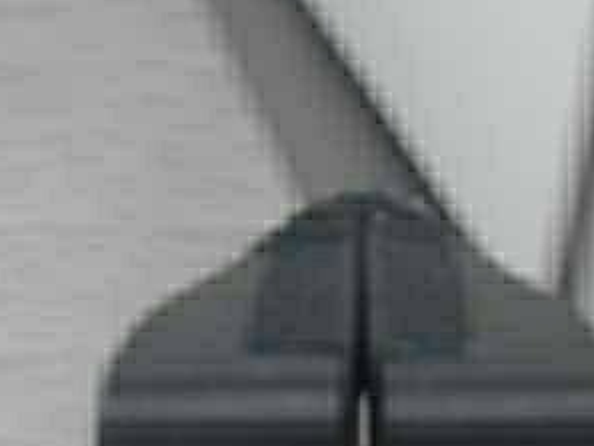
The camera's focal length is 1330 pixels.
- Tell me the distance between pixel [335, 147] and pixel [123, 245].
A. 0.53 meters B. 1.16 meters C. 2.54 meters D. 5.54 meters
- A.
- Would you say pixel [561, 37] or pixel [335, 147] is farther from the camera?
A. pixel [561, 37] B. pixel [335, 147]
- B.
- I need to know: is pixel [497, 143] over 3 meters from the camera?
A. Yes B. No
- B.
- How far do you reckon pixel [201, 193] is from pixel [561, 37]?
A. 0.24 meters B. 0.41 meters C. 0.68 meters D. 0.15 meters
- C.
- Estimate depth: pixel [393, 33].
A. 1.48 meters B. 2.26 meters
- B.
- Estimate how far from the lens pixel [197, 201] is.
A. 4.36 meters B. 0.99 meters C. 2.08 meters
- C.
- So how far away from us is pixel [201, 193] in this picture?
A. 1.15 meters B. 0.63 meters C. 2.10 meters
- C.
